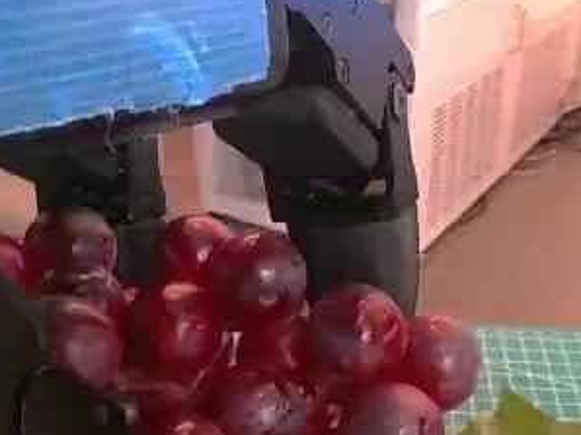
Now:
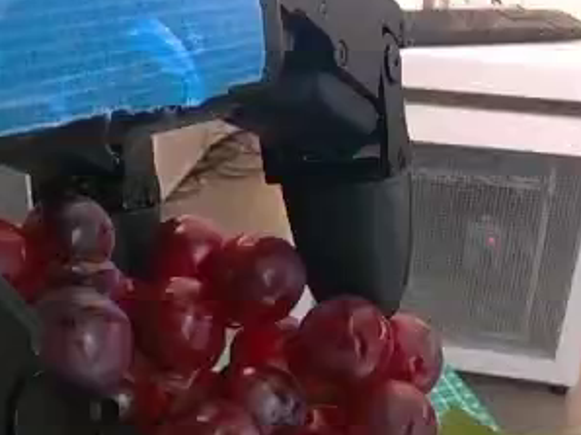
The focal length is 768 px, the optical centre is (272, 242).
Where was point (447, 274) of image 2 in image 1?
out of view
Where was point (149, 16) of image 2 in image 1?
moved
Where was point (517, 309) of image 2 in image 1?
out of view
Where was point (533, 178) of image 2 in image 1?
out of view
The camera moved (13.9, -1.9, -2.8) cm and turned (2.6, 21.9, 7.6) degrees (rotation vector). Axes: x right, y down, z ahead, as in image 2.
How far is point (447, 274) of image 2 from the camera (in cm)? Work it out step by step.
In image 1: out of view, so can't triangulate
Depth by eye: about 172.7 cm
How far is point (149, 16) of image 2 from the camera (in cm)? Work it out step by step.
In image 1: it moved, so can't triangulate
Depth by eye: about 6.7 cm
